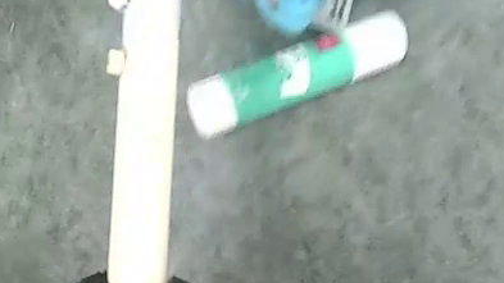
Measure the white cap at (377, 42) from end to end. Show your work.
True span ≈ 2.4 cm
Edges: (353, 52), (407, 31)
Apparent span = sqrt((407 - 353)^2 + (52 - 31)^2) = 58 px
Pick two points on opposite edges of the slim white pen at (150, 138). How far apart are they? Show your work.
True span ≈ 1.3 cm
Edges: (115, 137), (173, 140)
Apparent span = sqrt((173 - 115)^2 + (140 - 137)^2) = 58 px
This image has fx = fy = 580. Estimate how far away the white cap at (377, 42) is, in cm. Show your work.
Distance = focal length * true span / apparent span = 580 * 2.4 / 58 = 24.0 cm
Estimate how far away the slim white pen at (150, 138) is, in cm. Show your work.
Distance = focal length * true span / apparent span = 580 * 1.3 / 58 = 13.0 cm
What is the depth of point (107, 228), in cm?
23.1
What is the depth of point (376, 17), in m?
0.233
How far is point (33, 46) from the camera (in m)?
0.217
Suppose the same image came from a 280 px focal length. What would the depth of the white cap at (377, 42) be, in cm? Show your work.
Distance = focal length * true span / apparent span = 280 * 2.4 / 58 = 11.6 cm
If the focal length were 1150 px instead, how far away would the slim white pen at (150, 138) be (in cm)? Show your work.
Distance = focal length * true span / apparent span = 1150 * 1.3 / 58 = 25.8 cm
